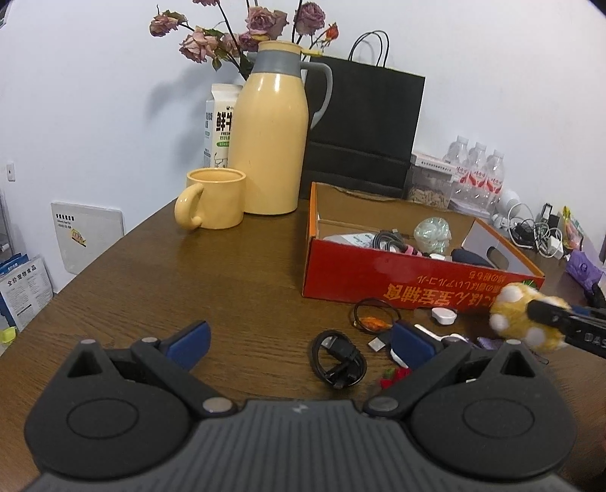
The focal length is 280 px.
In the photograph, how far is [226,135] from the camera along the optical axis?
0.514 metres

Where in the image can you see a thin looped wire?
(375, 314)

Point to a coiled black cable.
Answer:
(338,358)

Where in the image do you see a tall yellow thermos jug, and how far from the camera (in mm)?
[271,133], 432 mm

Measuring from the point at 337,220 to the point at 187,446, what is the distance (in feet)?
1.545

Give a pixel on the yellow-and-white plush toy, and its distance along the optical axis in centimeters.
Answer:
(521,318), 20.3 centimeters

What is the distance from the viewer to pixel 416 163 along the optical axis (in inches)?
20.81

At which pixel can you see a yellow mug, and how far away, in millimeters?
(214, 203), 399 millimeters

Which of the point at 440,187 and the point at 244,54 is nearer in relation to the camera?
the point at 244,54

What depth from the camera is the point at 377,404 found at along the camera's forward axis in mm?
60

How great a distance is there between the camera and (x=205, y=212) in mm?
404

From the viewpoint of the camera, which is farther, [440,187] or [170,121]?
[170,121]

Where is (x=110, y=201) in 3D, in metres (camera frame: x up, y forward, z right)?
(0.177, 0.793, -0.648)

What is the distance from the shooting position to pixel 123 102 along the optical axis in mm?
643

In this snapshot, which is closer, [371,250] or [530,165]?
[371,250]

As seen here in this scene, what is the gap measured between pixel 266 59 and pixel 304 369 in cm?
46.1

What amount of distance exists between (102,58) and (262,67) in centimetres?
66.8

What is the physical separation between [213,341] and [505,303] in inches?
11.00

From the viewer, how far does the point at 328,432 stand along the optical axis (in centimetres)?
5.1

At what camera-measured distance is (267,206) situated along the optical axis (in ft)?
1.589

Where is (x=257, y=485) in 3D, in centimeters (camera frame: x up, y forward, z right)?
(-4.0, 3.6, -0.7)

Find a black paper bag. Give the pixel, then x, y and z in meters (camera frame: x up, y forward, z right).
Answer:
(364, 129), at (0.265, 0.554, 0.134)

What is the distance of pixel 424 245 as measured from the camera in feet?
1.414
